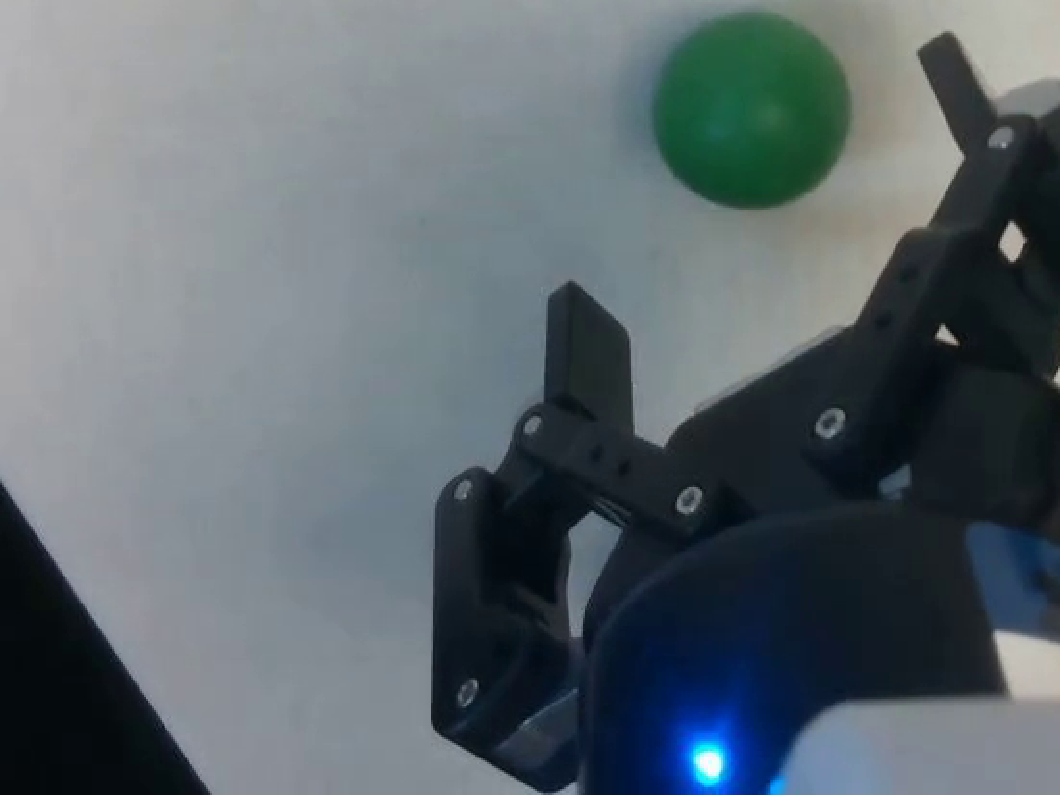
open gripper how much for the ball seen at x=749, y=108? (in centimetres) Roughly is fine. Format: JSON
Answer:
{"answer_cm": 4}
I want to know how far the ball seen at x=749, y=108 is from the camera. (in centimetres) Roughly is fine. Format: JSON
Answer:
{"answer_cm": 24}
